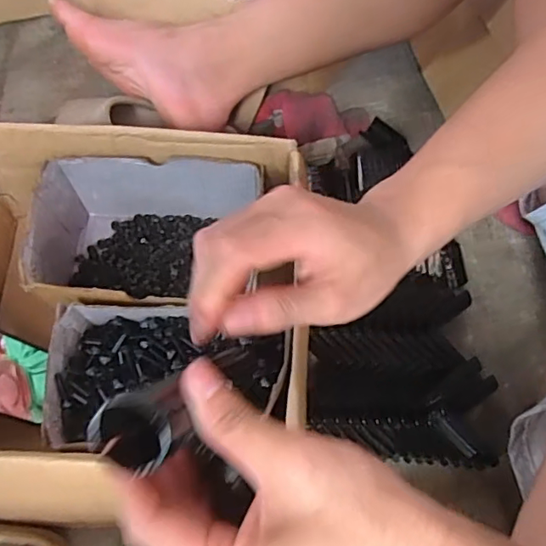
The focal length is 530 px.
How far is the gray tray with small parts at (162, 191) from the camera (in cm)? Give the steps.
Edges: (32, 195), (260, 195)
True span ≈ 22.6 cm
Span in the image = 260 - 32 = 228 px
Distance = focal length · true span / span in the image = 530 · 22.6 / 228 = 52.5 cm
